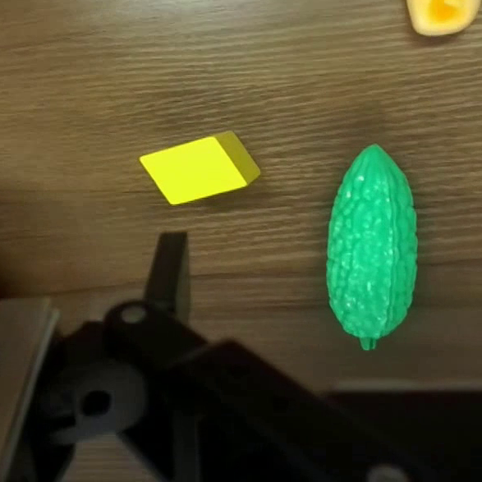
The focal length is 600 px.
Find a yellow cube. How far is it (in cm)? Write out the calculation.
Position in the image: (201, 168)
Edge pixels: (193, 141), (208, 196)
Size in pixels = √((208 − 193)² + (196 − 141)²) = 57 px
Physical size ≈ 2.7 cm
Distance = focal length × physical size ÷ size in pixels = 600 × 2.7 ÷ 57 = 28.4 cm
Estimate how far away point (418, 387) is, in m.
0.321
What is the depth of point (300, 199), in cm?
31.8
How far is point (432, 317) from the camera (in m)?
0.315
